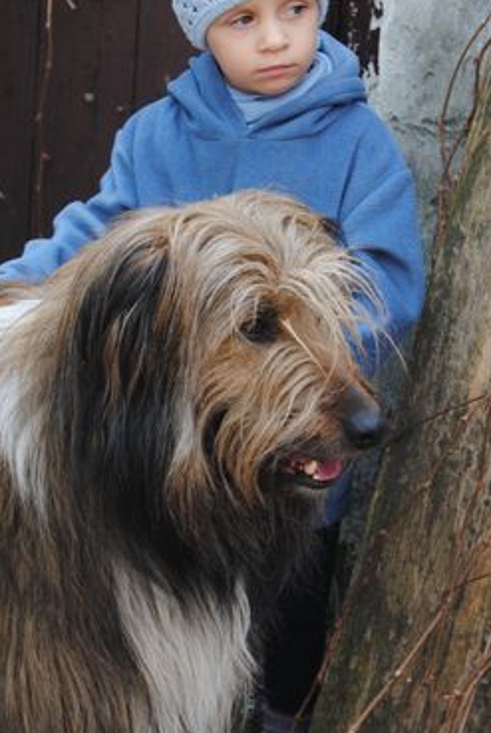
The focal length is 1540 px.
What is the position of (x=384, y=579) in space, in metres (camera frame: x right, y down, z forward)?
(0.27, 0.41, 2.94)

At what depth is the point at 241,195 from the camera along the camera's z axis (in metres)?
2.52

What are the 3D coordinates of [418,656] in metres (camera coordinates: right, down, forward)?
(0.32, 0.54, 2.85)

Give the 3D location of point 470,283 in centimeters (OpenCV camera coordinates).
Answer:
(41, -15, 280)

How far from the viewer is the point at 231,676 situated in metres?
2.74

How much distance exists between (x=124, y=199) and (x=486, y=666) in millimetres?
1207

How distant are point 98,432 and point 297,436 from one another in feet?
1.10

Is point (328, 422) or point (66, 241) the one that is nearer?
point (328, 422)

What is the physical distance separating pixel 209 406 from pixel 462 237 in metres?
0.74

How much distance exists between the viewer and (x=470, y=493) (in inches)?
109

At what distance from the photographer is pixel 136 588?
258 cm

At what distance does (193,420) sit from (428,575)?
28.7 inches

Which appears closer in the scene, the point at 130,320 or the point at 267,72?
the point at 130,320

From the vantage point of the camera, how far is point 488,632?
8.91 ft

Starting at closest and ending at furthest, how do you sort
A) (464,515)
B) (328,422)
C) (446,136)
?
(328,422), (464,515), (446,136)

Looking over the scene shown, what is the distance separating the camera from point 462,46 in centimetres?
339

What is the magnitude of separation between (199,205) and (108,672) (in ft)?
2.69

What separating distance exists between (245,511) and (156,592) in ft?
0.91

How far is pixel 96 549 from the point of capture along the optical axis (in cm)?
255

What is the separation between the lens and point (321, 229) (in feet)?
8.31

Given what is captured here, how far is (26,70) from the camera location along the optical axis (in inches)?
177

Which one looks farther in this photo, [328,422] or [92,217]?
[92,217]

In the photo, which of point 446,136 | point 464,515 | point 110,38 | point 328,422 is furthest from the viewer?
point 110,38
